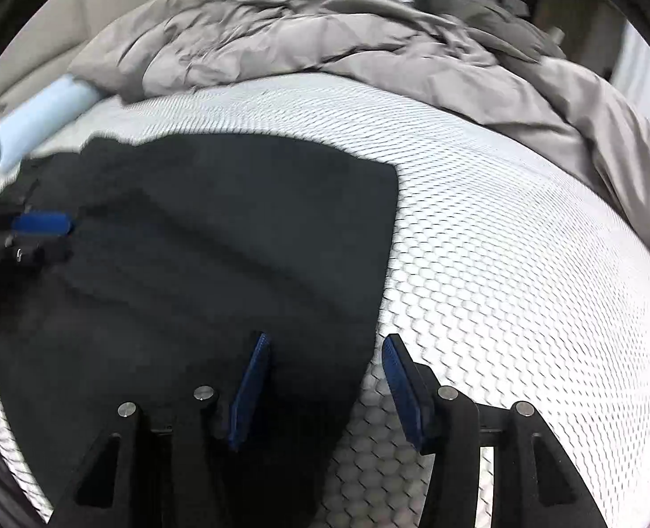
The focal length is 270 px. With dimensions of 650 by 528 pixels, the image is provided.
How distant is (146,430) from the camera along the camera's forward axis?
0.062 m

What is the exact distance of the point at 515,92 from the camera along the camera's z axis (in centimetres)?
30.5

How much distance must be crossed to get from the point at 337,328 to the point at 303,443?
0.068m

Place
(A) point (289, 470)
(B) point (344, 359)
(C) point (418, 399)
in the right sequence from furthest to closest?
(B) point (344, 359) > (A) point (289, 470) > (C) point (418, 399)

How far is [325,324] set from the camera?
6.13 inches

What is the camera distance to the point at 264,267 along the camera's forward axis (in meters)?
0.173

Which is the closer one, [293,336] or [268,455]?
[268,455]

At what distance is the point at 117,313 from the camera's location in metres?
0.140

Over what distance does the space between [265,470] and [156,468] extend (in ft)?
0.206

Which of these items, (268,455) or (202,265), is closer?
(268,455)

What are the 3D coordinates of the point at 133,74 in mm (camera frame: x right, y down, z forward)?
(-482, -488, 445)

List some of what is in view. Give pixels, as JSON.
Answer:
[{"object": "light blue roll pillow", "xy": [42, 114]}, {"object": "pants", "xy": [207, 252]}, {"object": "mattress", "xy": [513, 243]}]

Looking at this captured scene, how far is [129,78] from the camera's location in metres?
0.450

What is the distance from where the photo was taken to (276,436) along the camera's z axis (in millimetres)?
112

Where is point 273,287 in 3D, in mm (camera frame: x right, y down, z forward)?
(-32, 14, 166)

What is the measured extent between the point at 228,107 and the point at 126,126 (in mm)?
231

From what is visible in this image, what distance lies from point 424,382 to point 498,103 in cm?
45.6

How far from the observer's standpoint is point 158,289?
6.13 inches
